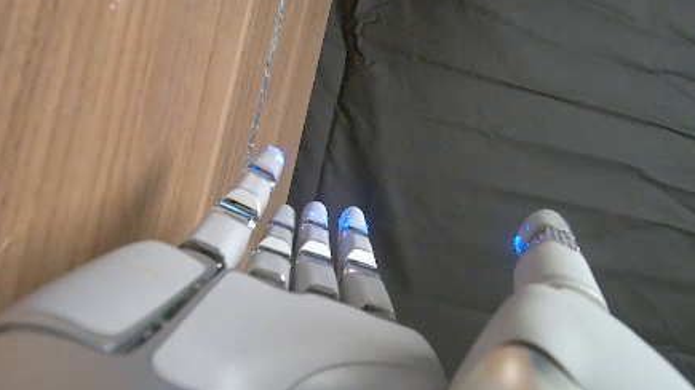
depth to the spot at pixel (170, 58) ... 19.0 centimetres.
the spot at pixel (136, 125) distance from lens ... 17.3 centimetres.
the spot at pixel (152, 24) z distance from camera ... 17.2 centimetres.
the spot at pixel (369, 227)-the spot at pixel (10, 31) closer to camera ... The spot at pixel (10, 31).
direct distance the spot at pixel (170, 58)–the spot at pixel (158, 157) ... 4.9 centimetres.
further back: the spot at pixel (435, 202) or the spot at pixel (158, 157) ... The spot at pixel (435, 202).
distance the spot at pixel (10, 31) to the spot at pixel (435, 202) ... 57.0 centimetres.
